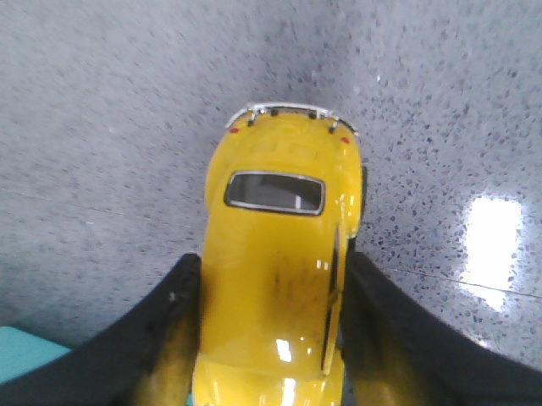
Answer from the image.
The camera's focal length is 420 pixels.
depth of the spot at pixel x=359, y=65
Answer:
Somewhere near 0.212 m.
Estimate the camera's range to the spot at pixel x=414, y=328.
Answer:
I'd estimate 0.075 m.
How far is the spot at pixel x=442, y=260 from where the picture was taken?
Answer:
0.204 m, roughly.
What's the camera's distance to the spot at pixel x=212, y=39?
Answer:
It's roughly 0.230 m from the lens.
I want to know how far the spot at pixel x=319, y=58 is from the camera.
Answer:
Somewhere near 0.216 m.
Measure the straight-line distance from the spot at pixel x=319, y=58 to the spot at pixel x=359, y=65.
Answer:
approx 0.021 m
